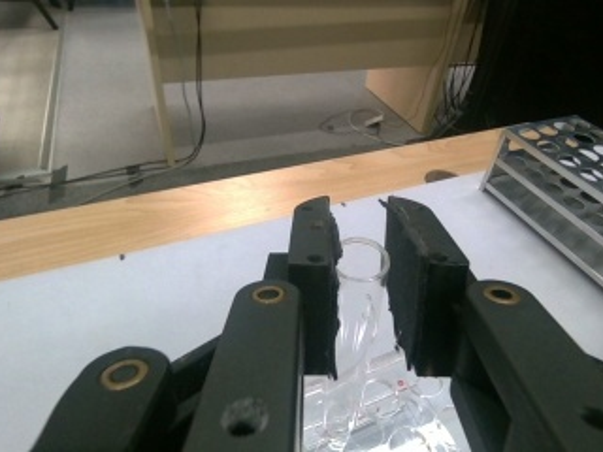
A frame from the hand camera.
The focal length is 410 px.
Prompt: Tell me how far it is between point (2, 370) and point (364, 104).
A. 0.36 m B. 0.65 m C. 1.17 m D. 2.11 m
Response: D. 2.11 m

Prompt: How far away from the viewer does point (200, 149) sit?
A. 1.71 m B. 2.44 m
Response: A. 1.71 m

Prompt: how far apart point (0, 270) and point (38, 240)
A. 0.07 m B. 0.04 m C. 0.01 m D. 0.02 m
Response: B. 0.04 m

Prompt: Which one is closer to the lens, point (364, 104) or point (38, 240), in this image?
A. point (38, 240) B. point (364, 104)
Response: A. point (38, 240)

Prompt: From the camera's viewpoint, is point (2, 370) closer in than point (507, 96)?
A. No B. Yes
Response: B. Yes

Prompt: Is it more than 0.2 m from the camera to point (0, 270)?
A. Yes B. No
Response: A. Yes

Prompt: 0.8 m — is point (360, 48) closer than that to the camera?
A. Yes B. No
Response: B. No

